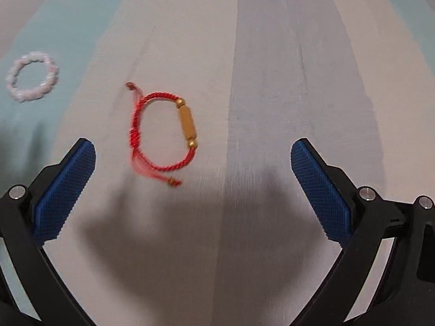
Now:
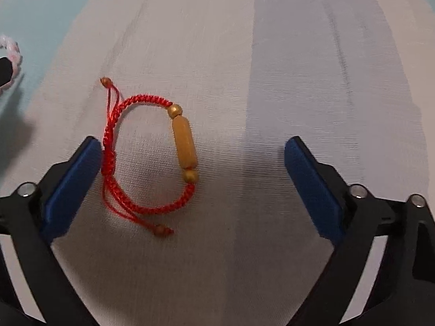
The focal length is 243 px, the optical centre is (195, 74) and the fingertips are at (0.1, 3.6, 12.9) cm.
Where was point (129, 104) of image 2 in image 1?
[148, 99]
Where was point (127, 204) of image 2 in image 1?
[149, 165]
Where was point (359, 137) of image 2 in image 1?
[315, 120]
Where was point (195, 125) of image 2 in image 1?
[194, 110]
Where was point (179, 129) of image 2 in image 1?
[183, 114]
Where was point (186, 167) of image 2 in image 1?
[189, 138]
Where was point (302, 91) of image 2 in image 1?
[271, 87]
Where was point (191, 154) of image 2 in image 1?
[192, 129]
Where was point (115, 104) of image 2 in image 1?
[138, 99]
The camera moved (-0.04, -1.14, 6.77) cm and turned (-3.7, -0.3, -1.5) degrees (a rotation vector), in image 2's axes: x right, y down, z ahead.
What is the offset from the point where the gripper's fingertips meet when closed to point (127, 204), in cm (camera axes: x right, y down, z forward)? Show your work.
Same point in image 1: (149, 165)
Lens distortion: too large to triangulate
Estimated depth ≈ 11.1 cm
Right of the camera ≈ -3.6 cm
Down from the camera ≈ 6.8 cm
Offset = (right, down, depth) - fingertips = (-3.6, 6.8, 11.1) - (0.1, 3.6, 12.9) = (-3.7, 3.2, -1.8) cm
Between the fingers? no
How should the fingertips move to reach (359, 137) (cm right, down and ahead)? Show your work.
Same point in image 1: (315, 120)
Lens distortion: too large to triangulate
Estimated depth ≈ 12.9 cm
Right of the camera ≈ 10.7 cm
Down from the camera ≈ 4.1 cm
Offset = (right, down, depth) - fingertips = (10.7, 4.1, 12.9) - (0.1, 3.6, 12.9) = (10.6, 0.5, 0.0) cm
Between the fingers? no
